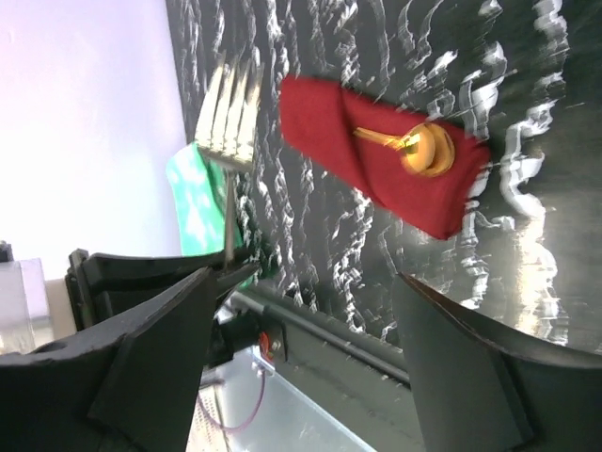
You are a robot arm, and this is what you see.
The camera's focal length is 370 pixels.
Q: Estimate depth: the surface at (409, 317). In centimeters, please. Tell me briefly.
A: The z-distance from the camera to the surface at (409, 317) is 12.2 centimeters.
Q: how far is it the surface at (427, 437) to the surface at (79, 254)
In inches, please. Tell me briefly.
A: The Euclidean distance from the surface at (427, 437) to the surface at (79, 254) measures 9.8 inches.
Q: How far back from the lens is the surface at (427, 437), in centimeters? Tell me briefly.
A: The surface at (427, 437) sits 10.5 centimeters from the camera.
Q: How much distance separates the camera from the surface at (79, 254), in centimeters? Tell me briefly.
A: The surface at (79, 254) has a depth from the camera of 25.5 centimeters.
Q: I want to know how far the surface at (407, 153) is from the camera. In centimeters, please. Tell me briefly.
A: The surface at (407, 153) is at a depth of 32.8 centimeters.
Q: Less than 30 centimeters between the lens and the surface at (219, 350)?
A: no
